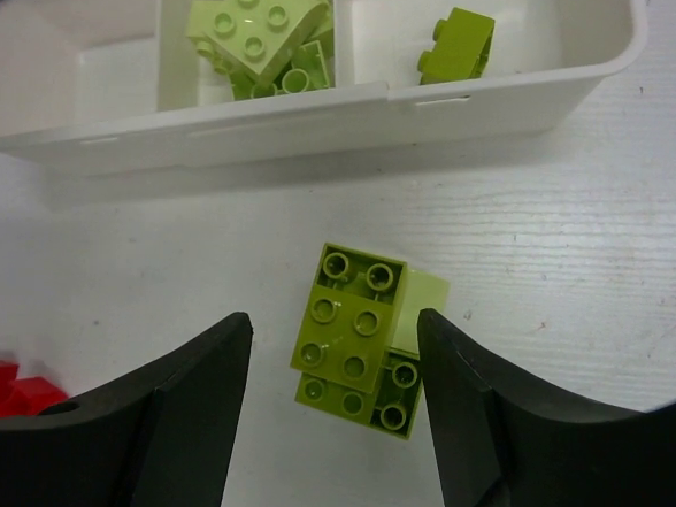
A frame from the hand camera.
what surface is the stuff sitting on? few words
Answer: A pale tabletop
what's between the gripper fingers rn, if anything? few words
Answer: Green toy bricks
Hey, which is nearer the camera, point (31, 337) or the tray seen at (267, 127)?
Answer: the tray seen at (267, 127)
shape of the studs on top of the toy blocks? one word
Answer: Round
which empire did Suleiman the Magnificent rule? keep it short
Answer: The Ottoman Empire
